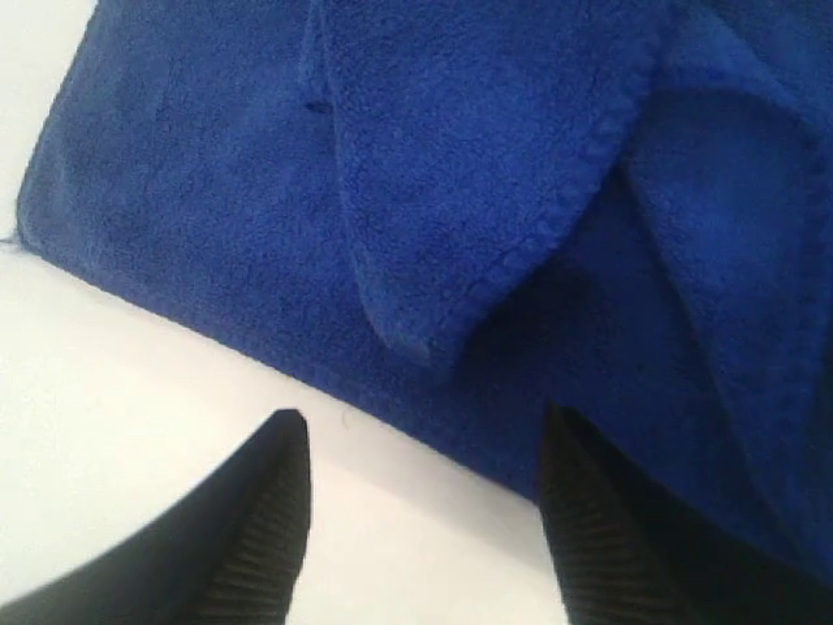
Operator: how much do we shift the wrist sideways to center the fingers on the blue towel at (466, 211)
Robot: 0.9 centimeters right
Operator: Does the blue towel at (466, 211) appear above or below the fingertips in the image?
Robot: above
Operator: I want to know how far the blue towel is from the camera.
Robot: about 13.6 centimeters
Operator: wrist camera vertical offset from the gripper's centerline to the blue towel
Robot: 3.8 centimeters up
